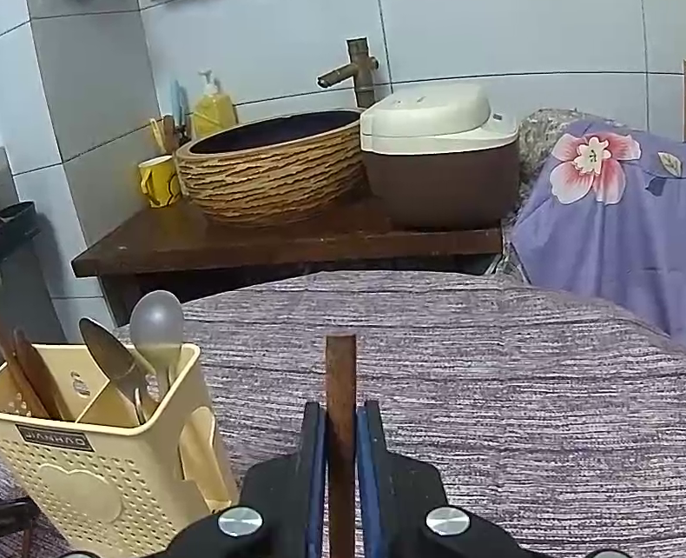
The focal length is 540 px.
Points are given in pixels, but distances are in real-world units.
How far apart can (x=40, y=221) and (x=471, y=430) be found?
0.996 m

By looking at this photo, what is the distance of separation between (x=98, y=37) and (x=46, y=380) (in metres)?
0.999

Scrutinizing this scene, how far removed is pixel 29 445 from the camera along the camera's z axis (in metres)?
0.246

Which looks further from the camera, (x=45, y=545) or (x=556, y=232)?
(x=556, y=232)

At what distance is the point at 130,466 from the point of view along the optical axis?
232 millimetres

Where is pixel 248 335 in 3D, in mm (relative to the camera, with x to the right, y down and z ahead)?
(-105, 63, 585)

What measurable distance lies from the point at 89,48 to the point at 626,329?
1127mm

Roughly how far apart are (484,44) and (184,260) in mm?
778

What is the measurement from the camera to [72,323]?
3.673 feet

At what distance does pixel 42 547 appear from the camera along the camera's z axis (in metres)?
0.332

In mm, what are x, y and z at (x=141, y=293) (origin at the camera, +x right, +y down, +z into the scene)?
(-392, 27, 987)

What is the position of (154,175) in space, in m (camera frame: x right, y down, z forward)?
(-0.432, -0.238, 1.155)

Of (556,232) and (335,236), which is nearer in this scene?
(556,232)

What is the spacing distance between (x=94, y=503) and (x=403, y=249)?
0.608 meters

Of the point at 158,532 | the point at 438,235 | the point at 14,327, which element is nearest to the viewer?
the point at 158,532

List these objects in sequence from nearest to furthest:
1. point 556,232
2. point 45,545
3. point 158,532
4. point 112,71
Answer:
1. point 158,532
2. point 45,545
3. point 556,232
4. point 112,71

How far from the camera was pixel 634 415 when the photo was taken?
1.196 ft

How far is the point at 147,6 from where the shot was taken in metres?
1.156

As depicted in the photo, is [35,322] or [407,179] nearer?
[407,179]

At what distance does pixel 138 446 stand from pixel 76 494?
83 mm

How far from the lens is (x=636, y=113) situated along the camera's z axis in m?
1.053

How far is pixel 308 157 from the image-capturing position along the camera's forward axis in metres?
0.841

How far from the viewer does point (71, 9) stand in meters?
0.921
